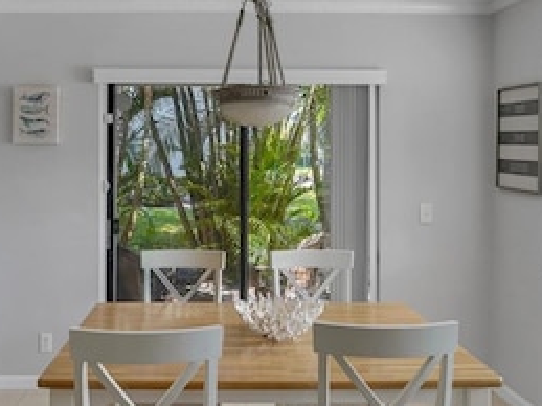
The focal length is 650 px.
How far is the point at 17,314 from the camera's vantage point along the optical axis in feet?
13.0

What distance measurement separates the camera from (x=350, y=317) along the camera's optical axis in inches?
114

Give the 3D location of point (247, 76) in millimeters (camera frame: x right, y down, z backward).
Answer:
(-149, -790, -3954)

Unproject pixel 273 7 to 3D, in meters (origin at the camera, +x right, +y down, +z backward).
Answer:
(0.01, -1.21, -3.90)

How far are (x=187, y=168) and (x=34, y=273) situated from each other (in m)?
1.14

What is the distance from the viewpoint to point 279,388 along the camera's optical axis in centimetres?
211

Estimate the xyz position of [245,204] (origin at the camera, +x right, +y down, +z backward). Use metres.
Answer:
(-0.17, 0.00, -4.14)

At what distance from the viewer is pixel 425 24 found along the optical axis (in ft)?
13.2

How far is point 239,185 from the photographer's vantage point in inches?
164

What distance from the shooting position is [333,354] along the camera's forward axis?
76.1 inches

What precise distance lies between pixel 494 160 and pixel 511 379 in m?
1.28

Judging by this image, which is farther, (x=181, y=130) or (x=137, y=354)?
(x=181, y=130)

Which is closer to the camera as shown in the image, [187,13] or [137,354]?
[137,354]

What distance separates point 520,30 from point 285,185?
5.41ft

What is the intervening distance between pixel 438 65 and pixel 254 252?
1639 millimetres

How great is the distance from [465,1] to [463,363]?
2.48 m

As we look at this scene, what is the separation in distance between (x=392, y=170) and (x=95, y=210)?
6.08 ft

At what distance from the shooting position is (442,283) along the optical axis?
4.17 metres

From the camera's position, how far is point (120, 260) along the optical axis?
13.6 feet

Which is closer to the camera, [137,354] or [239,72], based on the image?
[137,354]

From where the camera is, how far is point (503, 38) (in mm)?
3956
